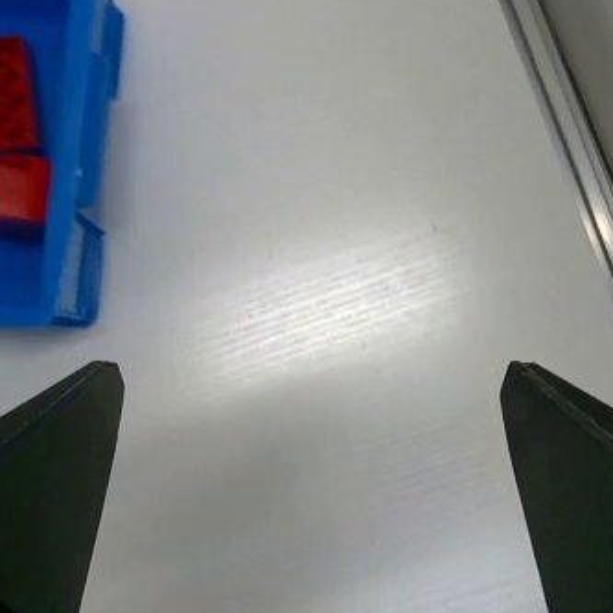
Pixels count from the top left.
<question>If this photo were printed mirror-reversed across a two-page spread, which page would the red lego at pixel (x=0, y=85) be on, left or right?</question>
<answer>right</answer>
<question>Sorting detections by x ascending, would the red lego at pixel (x=0, y=85) come before or after an object sitting exactly at the image centre?</question>
<answer>before</answer>
